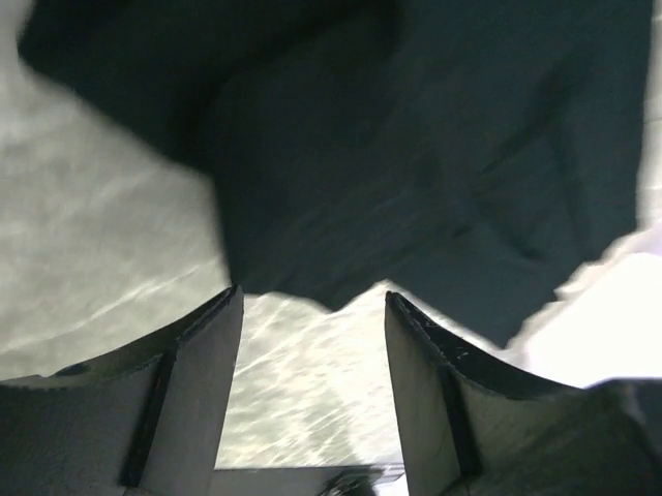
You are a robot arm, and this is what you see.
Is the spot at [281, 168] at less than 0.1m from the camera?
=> no
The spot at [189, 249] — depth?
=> 0.229m
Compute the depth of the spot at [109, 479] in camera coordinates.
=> 0.066m
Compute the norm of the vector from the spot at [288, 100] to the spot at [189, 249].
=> 0.100m
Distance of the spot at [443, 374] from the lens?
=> 0.076m
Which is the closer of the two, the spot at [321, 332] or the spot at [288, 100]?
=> the spot at [288, 100]
